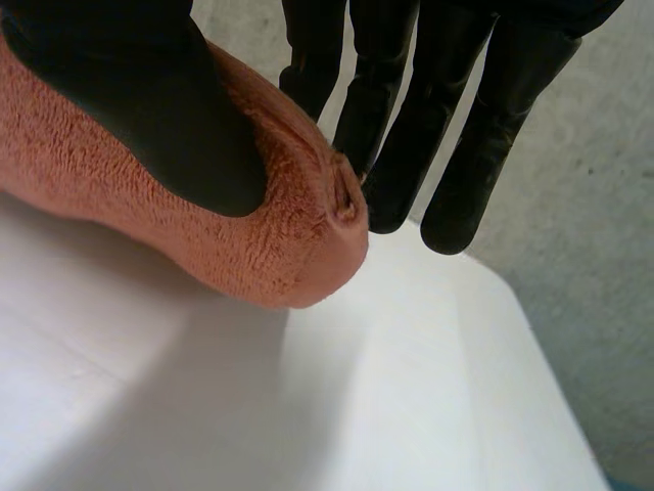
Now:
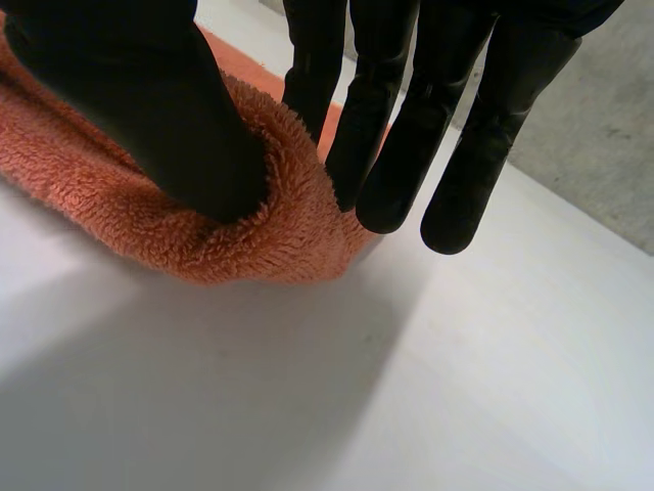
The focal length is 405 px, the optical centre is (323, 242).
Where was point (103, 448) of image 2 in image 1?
out of view
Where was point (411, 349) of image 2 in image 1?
[127, 377]
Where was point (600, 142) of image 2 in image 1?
hidden
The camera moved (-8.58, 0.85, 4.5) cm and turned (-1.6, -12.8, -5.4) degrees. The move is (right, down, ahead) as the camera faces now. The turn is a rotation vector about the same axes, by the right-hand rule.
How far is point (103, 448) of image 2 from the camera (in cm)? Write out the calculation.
Same point in image 1: out of view, so can't triangulate
Depth by eye ≈ 9.4 cm
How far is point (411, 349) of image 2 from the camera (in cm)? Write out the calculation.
Same point in image 1: (127, 377)
Lens distortion: small
Corrected for the turn = (127, 377) rotated by (1.6, 12.8, 5.4) degrees = (220, 341)
Parallax in x = 220 - 411 = -191 px
Pixels from centre = 220 - 323 = -103 px
Depth = (focal length * move right - pixels from centre * move ahead) / parallax = (405 * (-8.58) - (-103) * 4.5) / (-191) = (-3474.9 - (-463.5)) / (-191) = -3011.4 / (-191) = 15.8 cm
